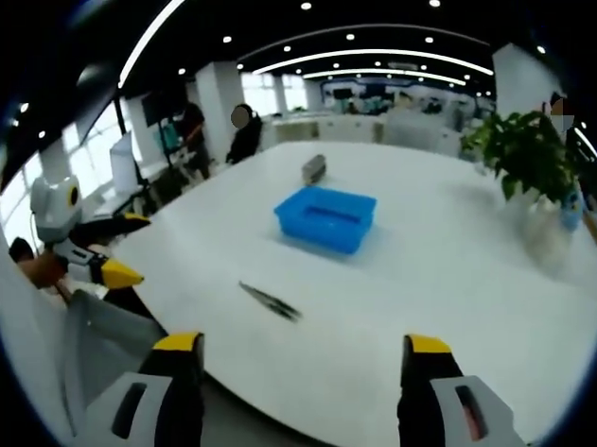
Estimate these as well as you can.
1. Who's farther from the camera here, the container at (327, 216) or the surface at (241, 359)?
the container at (327, 216)
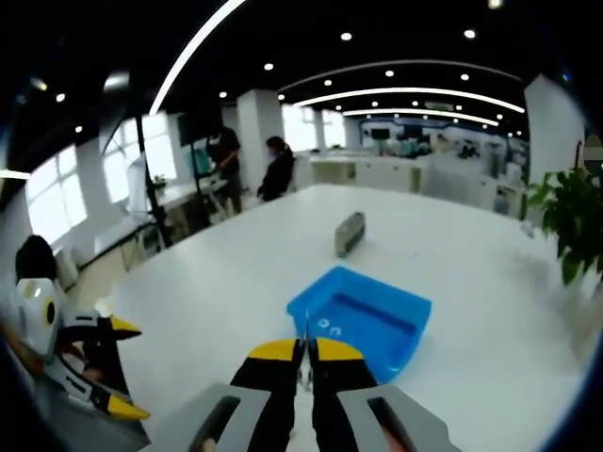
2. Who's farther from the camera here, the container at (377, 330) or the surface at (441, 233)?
the surface at (441, 233)
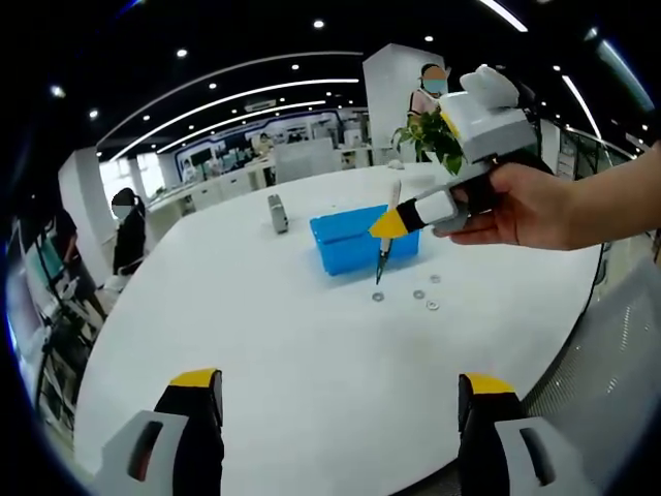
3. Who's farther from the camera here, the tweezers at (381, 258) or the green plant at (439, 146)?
the green plant
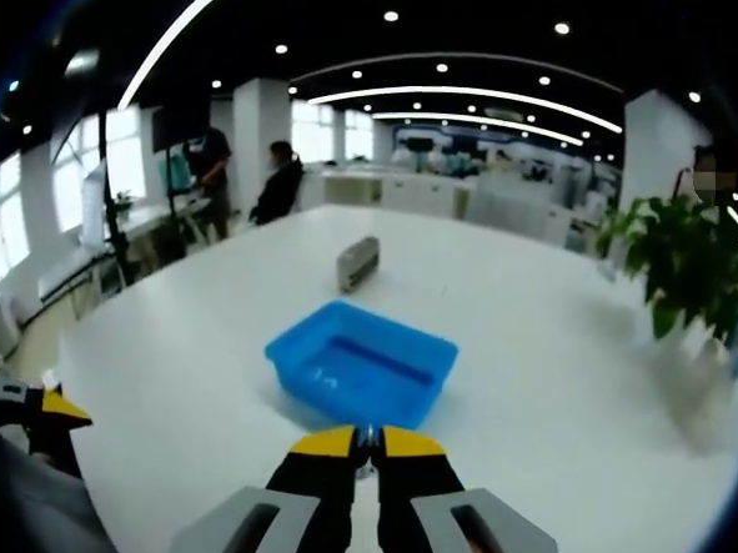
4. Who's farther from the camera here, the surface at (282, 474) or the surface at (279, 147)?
the surface at (279, 147)
